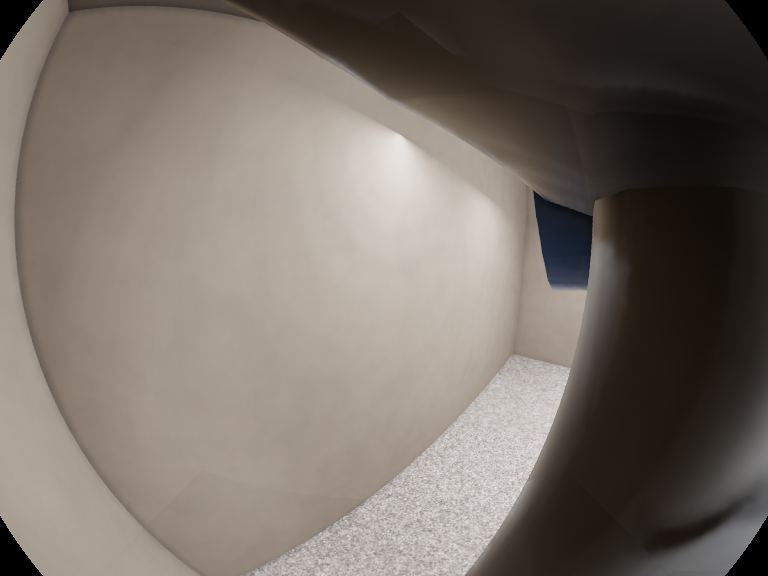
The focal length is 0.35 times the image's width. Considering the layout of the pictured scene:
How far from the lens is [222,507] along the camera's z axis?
28.47 inches

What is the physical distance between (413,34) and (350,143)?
3.747ft

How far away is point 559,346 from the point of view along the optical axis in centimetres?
308.3

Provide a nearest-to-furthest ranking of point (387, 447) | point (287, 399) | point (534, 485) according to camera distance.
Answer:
point (534, 485), point (287, 399), point (387, 447)

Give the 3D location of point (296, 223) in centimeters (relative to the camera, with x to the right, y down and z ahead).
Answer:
(-30.6, -22.5, 88.9)

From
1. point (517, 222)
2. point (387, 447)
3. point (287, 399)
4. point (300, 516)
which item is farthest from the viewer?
point (517, 222)

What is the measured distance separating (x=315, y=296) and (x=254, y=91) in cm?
78.6

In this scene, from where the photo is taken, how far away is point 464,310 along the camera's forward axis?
78.53 inches

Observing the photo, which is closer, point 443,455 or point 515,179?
point 443,455

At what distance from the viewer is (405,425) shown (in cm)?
163.7

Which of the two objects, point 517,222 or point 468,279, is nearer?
point 468,279

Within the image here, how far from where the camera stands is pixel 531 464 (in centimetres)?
162.5

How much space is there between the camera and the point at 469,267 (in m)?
1.952

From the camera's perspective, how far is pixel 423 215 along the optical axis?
1428mm

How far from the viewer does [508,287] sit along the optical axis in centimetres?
283.6

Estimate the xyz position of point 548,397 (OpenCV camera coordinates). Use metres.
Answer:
(1.855, 1.235, 2.469)

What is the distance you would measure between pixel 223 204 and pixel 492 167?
7.218 feet

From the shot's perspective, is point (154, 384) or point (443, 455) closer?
point (154, 384)

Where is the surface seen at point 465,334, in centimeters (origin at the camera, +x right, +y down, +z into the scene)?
(65.8, 37.6, 208.5)

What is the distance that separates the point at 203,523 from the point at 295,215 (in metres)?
1.366

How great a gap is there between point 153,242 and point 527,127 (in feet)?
2.764

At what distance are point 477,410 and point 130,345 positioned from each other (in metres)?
2.774

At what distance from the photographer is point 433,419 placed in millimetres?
1939
